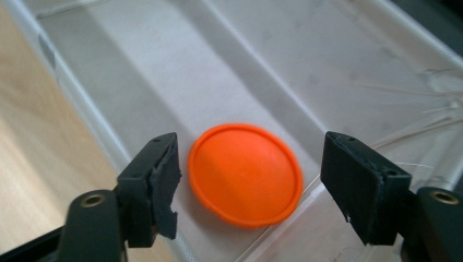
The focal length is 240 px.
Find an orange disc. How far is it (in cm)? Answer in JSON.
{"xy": [246, 174], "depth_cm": 30.1}
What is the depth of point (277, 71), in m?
0.40
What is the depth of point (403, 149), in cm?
27.0
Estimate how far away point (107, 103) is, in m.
0.33
